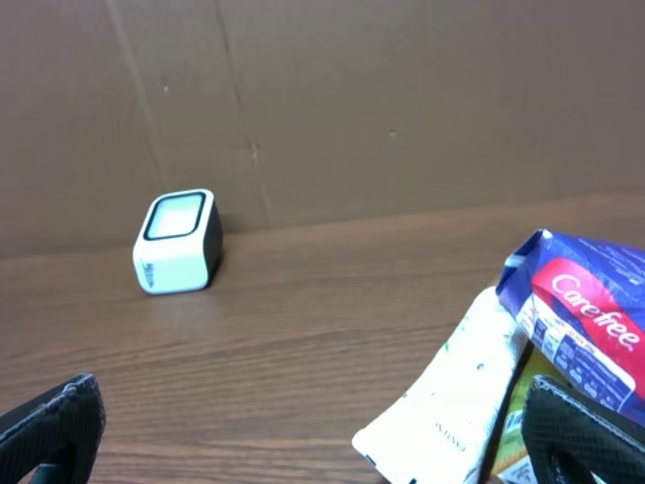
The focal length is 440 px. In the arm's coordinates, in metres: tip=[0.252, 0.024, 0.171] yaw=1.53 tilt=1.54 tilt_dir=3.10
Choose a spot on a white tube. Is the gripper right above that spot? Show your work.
White tube: at (423, 442)
Where the gripper would land: below the image
Gap right in the image: about 0.039 m
Gap up in the image: about 0.098 m
Image right, in the arm's axes = (cos(yaw), sin(yaw)) = (cos(1.53), sin(1.53)) = (0.041, 0.999)
Image up, in the arm's axes = (-sin(yaw), cos(yaw)) = (-0.999, 0.041)
Move = gap right * image right + gap up * image up = 0.039 * (0.041, 0.999) + 0.098 * (-0.999, 0.041) = (-0.096, 0.043) m
New position = tip + move = (0.252, 0.024) + (-0.096, 0.043) = (0.156, 0.067) m
Distance to move = sqrt((-0.096)^2 + 0.043^2) = 0.105 m
Lined up (within 0.02 m)? 0.105 >= 0.02, so no
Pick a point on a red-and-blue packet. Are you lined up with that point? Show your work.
Red-and-blue packet: at (629, 316)
Where the gripper would land: below the image
Gap right in the image: about 0.139 m
Gap up in the image: about 0.097 m
Image right, in the arm's axes = (cos(yaw), sin(yaw)) = (cos(1.53), sin(1.53)) = (0.041, 0.999)
Image up, in the arm's axes = (-sin(yaw), cos(yaw)) = (-0.999, 0.041)
Move = gap right * image right + gap up * image up = 0.139 * (0.041, 0.999) + 0.097 * (-0.999, 0.041) = (-0.091, 0.143) m
New position = tip + move = (0.252, 0.024) + (-0.091, 0.143) = (0.161, 0.167) m
Distance to move = sqrt((-0.091)^2 + 0.143^2) = 0.169 m
Lined up (within 0.02 m)? 0.169 >= 0.02, so no
